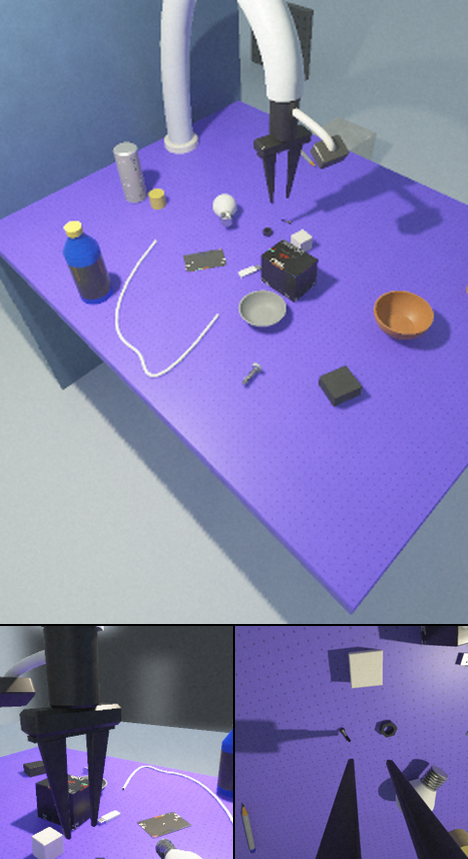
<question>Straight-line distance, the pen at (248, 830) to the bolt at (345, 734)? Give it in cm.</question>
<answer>27.0cm</answer>
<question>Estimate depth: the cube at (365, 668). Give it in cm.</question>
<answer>18.1cm</answer>
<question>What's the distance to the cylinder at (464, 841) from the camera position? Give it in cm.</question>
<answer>33.6cm</answer>
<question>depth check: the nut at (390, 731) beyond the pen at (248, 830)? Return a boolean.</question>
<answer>False</answer>
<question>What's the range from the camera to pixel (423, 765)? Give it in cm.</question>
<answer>28.2cm</answer>
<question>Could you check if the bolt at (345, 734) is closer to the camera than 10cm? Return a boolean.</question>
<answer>False</answer>
